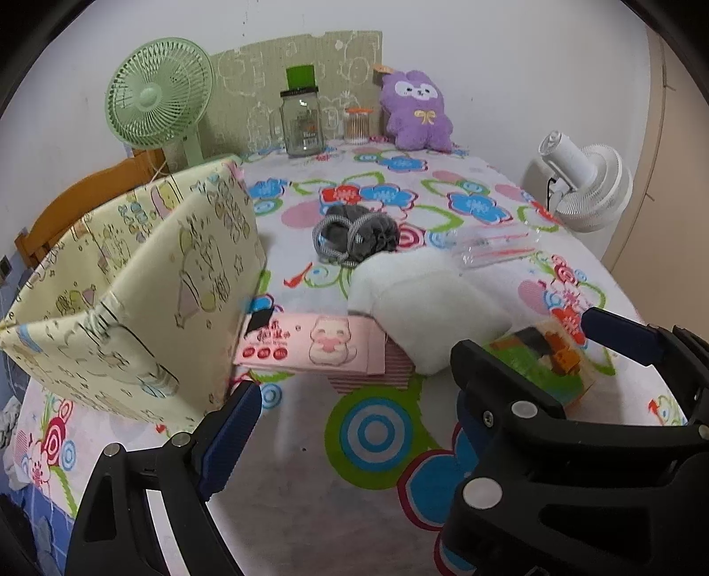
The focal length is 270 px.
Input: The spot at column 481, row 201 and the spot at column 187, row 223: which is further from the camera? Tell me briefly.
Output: The spot at column 481, row 201, by depth.
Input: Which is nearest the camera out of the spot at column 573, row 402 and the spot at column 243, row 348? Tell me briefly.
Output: The spot at column 573, row 402, it seems.
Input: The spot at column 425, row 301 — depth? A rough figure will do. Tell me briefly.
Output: It's 15 cm away.
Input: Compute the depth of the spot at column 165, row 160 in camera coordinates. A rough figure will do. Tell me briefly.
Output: Its depth is about 50 cm.
